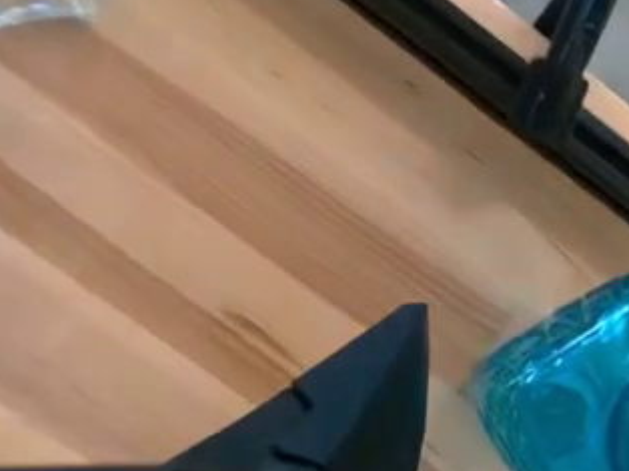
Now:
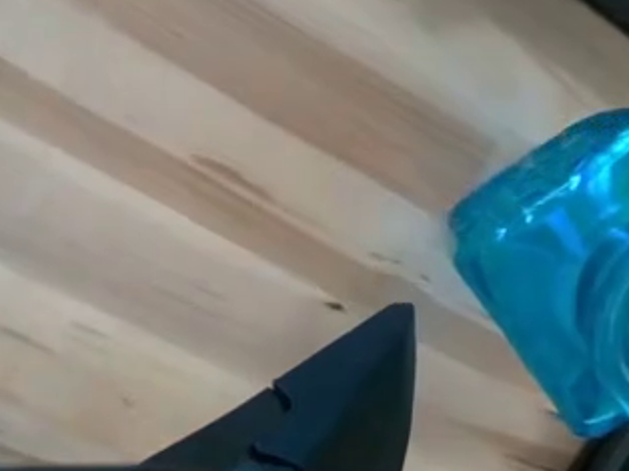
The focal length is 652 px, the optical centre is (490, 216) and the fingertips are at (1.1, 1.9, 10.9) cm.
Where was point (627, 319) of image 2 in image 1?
out of view
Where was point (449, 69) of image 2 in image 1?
[471, 245]
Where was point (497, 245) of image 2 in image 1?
[528, 386]
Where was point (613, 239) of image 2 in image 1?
out of view
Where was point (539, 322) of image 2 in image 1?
[571, 462]
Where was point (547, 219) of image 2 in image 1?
[578, 364]
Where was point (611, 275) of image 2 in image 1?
out of view
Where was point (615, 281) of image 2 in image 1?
out of view
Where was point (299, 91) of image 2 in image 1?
[332, 256]
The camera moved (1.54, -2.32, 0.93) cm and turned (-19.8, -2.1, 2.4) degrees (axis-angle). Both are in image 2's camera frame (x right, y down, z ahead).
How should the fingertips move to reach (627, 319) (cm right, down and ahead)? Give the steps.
Same point in image 1: out of view, so can't triangulate
Depth by eye ~ 13.7 cm
Right of the camera = (x - centre x) * depth / focal length = (627 - 490) * 13.7 / 652 = 2.9 cm
Down from the camera = (y - centre y) * depth / focal length = (319 - 216) * 13.7 / 652 = 2.2 cm
Offset = (right, down, depth) - fingertips = (2.9, 2.2, 13.7) - (1.1, 1.9, 10.9) = (1.8, 0.3, 2.8) cm
Would closing now pinch that exact spot? no
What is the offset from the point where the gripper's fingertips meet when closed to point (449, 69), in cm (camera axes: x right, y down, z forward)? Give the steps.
Same point in image 1: (471, 245)
Lens distortion: small
Corrected for the turn = (471, 245) rotated by (19.8, 2.1, -2.4) degrees = (491, 14)
Shift in y = 14 - 69 = -55 px
Pixels from centre = 14 - 216 = -202 px
Depth = (focal length * move down - pixels from centre * move ahead) / shift = (652 * (-2.32) - (-202) * 0.93) / (-55) = (-1512.64 - (-187.86)) / (-55) = -1324.78 / (-55) = 24.1 cm
Right of the camera = (x - centre x) * depth / focal length = (449 - 490) * 24.1 / 652 = -1.5 cm
Down from the camera = (y - centre y) * depth / focal length = (69 - 216) * 24.1 / 652 = -5.4 cm
Offset = (right, down, depth) - fingertips = (-1.5, -5.4, 24.1) - (1.1, 1.9, 10.9) = (-2.6, -7.3, 13.2) cm
Would closing now pinch that exact spot? no
